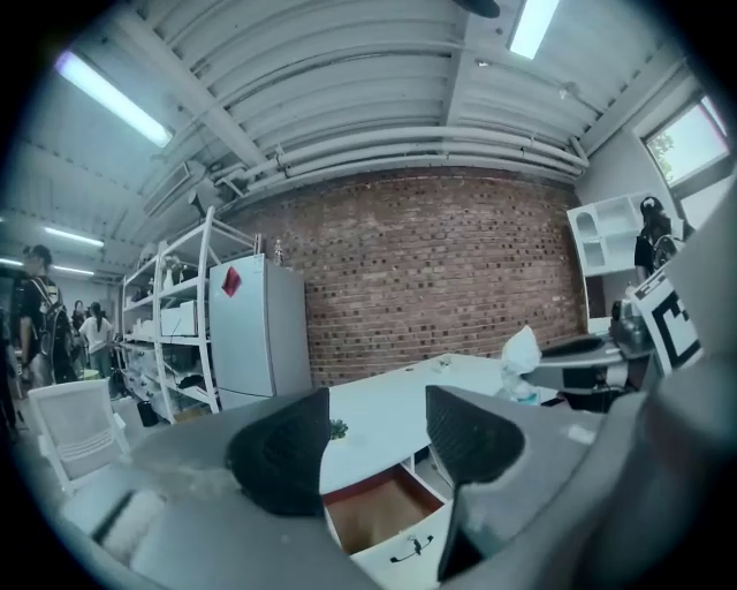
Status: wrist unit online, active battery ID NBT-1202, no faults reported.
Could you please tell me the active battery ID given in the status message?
The active battery ID is NBT-1202.
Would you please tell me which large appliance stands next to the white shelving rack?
A fridge stands next to the white shelving rack.
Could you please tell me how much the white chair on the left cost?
I'm sorry, but the photo doesn't show how much the chair cost.
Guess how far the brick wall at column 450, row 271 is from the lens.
1.34 meters.
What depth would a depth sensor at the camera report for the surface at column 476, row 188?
1.35 meters.
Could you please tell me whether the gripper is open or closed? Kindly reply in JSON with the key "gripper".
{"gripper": "open"}
